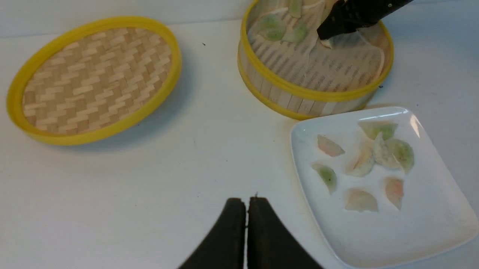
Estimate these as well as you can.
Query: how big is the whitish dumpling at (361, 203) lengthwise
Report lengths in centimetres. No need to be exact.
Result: 4 cm.
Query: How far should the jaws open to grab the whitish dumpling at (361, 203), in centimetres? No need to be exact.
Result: 3 cm.
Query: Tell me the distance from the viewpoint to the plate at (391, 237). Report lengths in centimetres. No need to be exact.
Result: 48 cm.
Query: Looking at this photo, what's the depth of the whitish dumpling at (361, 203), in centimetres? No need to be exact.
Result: 50 cm.
